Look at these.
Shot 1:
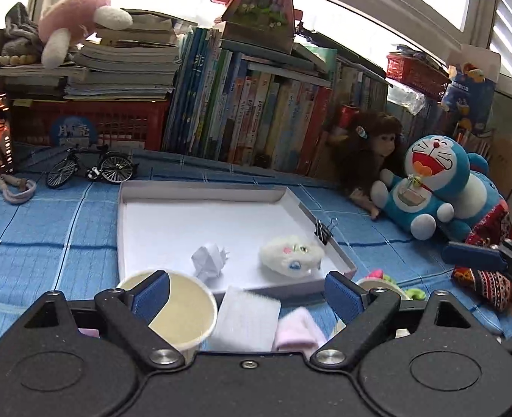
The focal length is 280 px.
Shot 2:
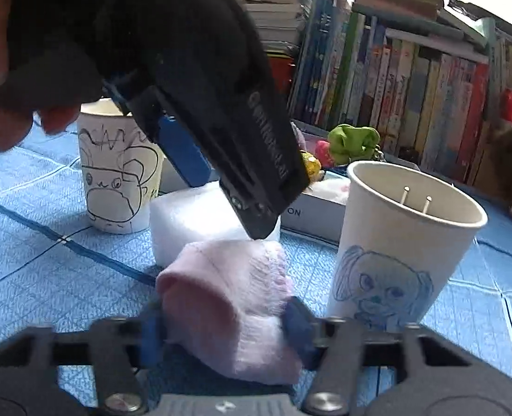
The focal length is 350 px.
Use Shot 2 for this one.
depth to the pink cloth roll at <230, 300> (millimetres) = 120
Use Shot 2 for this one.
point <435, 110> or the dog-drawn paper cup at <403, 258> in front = dog-drawn paper cup at <403, 258>
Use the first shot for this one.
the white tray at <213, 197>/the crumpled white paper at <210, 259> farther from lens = white tray
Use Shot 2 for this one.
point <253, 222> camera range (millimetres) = 147
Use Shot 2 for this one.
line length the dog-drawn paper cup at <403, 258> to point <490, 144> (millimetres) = 532
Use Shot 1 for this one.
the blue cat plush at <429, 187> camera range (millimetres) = 528
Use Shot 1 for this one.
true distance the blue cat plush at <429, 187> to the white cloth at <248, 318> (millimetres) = 498
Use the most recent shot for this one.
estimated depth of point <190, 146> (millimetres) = 198
